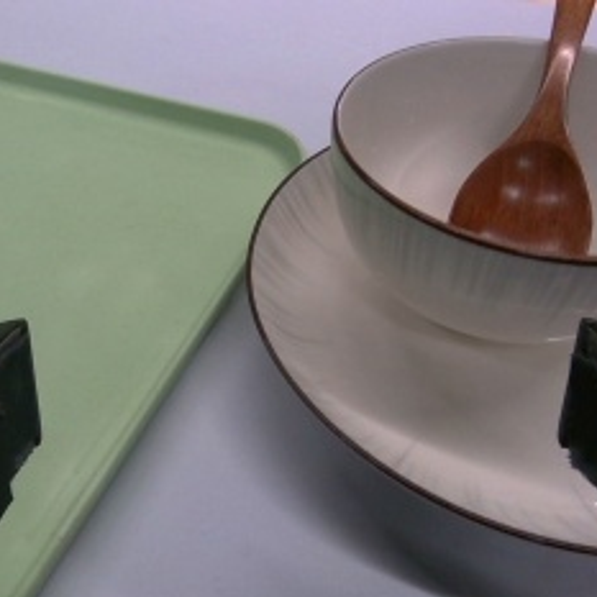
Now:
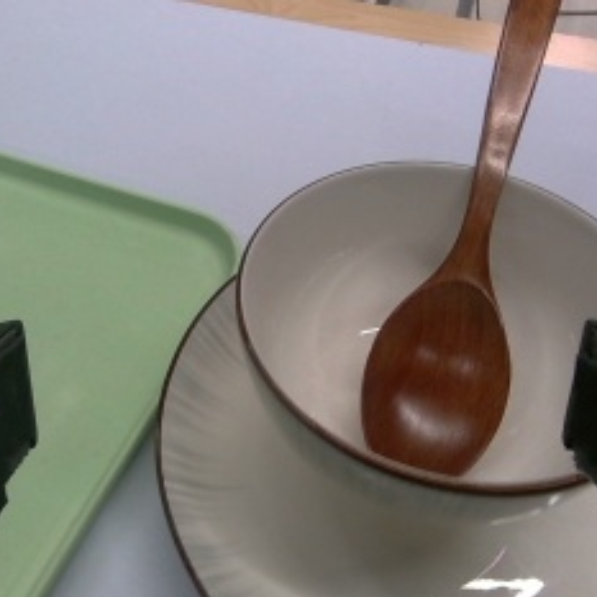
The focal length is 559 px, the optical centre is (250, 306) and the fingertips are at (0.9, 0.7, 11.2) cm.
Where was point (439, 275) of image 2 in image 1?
[518, 135]
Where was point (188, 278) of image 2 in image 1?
[250, 176]
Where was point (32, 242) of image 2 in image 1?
[97, 151]
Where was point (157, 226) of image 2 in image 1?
[215, 135]
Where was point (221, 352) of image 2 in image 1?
[297, 225]
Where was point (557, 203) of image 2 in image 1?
out of view
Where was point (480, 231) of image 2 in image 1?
[557, 94]
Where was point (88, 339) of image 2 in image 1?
[159, 229]
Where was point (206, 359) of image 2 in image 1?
[283, 230]
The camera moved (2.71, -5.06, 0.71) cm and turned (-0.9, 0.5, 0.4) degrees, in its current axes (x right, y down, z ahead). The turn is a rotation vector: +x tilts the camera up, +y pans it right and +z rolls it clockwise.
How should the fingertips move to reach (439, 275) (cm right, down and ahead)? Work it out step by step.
Match in image 1: (518, 135)
Lens distortion: small
Without the rotation = (518, 135) rotated by (0.9, -0.5, -0.4) degrees = (512, 124)
Parallax in y = 124 - 275 = -151 px
Pixels from centre = 124 - 306 = -182 px
Depth = (focal length × move down - pixels from centre × move ahead) / parallax = (559 × (-5.06) - (-182) × 0.71) / (-151) = (-2828.54 - (-129.22)) / (-151) = -2699.32 / (-151) = 17.9 cm
Right of the camera = (x - centre x) × depth / focal length = (439 - 250) × 17.9 / 559 = 6.1 cm
Down from the camera = (y - centre y) × depth / focal length = (275 - 306) × 17.9 / 559 = -1.0 cm
Offset = (right, down, depth) - fingertips = (6.1, -1.0, 17.9) - (0.9, 0.7, 11.2) = (5.2, -1.7, 6.7) cm
Between the fingers? no
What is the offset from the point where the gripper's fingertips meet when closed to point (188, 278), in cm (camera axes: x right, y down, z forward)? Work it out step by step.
Match in image 1: (250, 176)
Lens distortion: small
Without the rotation = (250, 176) rotated by (0.9, -0.5, -0.4) degrees = (244, 167)
Parallax in y = 167 - 278 = -111 px
Pixels from centre = 167 - 306 = -139 px
Depth = (focal length × move down - pixels from centre × move ahead) / parallax = (559 × (-5.06) - (-139) × 0.71) / (-111) = (-2828.54 - (-98.69)) / (-111) = -2729.85 / (-111) = 24.6 cm
Right of the camera = (x - centre x) × depth / focal length = (188 - 250) × 24.6 / 559 = -2.7 cm
Down from the camera = (y - centre y) × depth / focal length = (278 - 306) × 24.6 / 559 = -1.2 cm
Offset = (right, down, depth) - fingertips = (-2.7, -1.2, 24.6) - (0.9, 0.7, 11.2) = (-3.6, -1.9, 13.4) cm
Between the fingers? no
